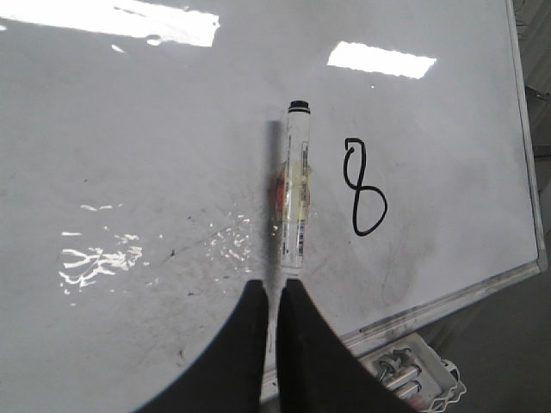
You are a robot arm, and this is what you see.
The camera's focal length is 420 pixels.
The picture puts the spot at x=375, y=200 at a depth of 37.0 cm.
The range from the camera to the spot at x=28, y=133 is 19.6 cm.
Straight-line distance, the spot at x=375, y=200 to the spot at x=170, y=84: 20.5 cm.
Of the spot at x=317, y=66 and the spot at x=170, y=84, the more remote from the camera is the spot at x=317, y=66.
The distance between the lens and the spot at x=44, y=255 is 19.6 cm.
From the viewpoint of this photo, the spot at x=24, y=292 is 18.9 cm away.
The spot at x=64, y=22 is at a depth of 21.0 cm.
